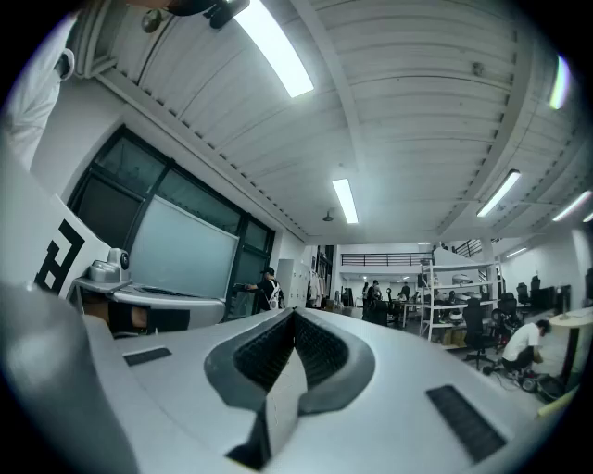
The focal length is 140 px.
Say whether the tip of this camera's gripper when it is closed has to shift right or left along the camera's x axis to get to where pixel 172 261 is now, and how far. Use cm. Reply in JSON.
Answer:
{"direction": "left", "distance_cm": 174.4}

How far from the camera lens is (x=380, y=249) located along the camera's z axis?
5171mm

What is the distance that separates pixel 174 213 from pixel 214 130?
1.262 m

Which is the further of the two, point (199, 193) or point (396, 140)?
point (199, 193)

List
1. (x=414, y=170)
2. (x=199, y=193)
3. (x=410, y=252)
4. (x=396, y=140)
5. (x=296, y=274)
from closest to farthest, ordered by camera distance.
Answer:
1. (x=396, y=140)
2. (x=414, y=170)
3. (x=199, y=193)
4. (x=296, y=274)
5. (x=410, y=252)

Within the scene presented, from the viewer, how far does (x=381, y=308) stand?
182.5 cm

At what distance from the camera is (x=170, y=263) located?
5.201 ft

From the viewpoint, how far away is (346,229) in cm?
347.3

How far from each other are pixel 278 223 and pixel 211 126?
87.36 inches

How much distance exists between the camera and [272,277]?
2.450 m

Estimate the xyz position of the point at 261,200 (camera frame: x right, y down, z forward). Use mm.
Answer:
(-655, -755, 2594)

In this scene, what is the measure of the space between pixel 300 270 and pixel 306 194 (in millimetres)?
1667

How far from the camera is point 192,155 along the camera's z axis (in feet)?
4.933

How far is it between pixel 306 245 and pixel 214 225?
2807 mm

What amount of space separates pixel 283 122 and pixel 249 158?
0.760 metres

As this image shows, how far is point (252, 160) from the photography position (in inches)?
71.81

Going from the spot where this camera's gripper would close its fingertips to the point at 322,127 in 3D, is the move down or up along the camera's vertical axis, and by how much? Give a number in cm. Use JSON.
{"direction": "up", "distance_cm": 125.9}

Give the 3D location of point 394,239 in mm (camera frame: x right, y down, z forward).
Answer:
(2482, -10, 3119)

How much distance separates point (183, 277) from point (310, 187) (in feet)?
8.000

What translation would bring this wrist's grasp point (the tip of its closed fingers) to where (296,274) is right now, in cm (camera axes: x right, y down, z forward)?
(3.0, 69.7, 285.5)

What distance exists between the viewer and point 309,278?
406.4cm

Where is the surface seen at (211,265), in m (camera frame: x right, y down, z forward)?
(-1.412, 0.429, 2.132)

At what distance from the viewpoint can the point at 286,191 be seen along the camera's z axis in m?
2.416

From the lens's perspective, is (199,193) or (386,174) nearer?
(386,174)

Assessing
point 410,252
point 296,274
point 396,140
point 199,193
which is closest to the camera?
point 396,140

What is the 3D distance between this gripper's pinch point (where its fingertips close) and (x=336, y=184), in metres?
1.728
